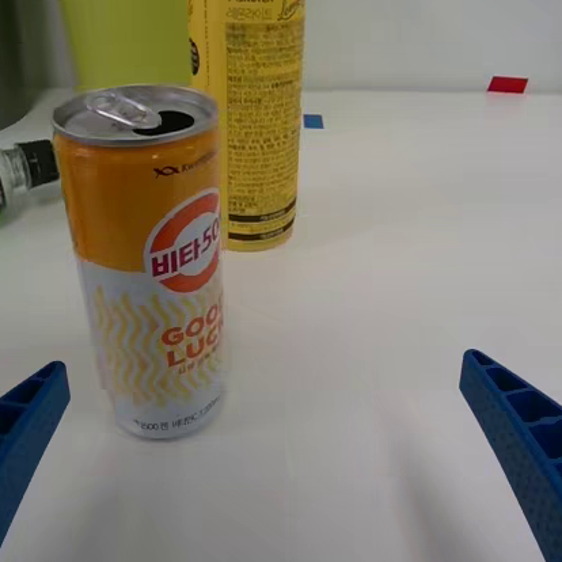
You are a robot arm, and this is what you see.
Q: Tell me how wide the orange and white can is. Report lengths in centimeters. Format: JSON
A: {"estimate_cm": 4.7}
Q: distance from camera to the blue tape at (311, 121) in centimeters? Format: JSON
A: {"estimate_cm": 53.4}
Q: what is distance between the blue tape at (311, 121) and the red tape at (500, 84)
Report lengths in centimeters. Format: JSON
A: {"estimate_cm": 25.9}
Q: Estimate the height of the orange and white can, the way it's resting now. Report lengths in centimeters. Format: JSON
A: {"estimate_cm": 13.5}
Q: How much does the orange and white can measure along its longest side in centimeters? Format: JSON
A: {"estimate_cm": 13.8}
